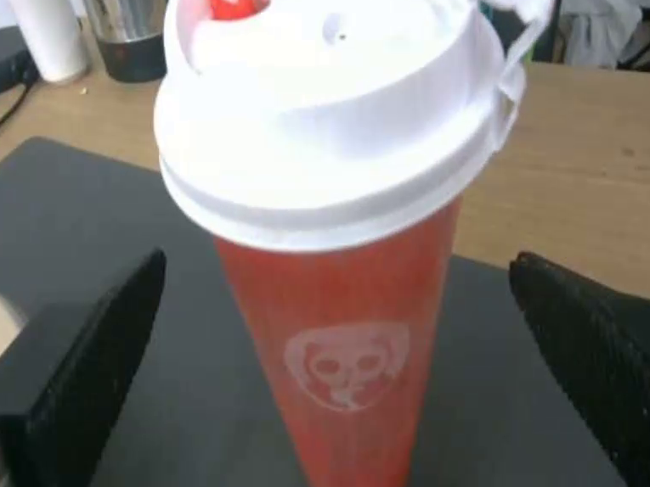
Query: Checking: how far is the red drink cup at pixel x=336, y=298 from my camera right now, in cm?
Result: About 9.8 centimeters.
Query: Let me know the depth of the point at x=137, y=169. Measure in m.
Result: About 0.415 meters.
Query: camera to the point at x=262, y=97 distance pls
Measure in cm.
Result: About 8.0 centimeters.
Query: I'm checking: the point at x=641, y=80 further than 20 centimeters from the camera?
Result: Yes.
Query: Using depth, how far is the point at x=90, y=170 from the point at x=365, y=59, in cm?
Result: About 42.7 centimeters.
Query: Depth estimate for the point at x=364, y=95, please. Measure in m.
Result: About 0.074 meters.
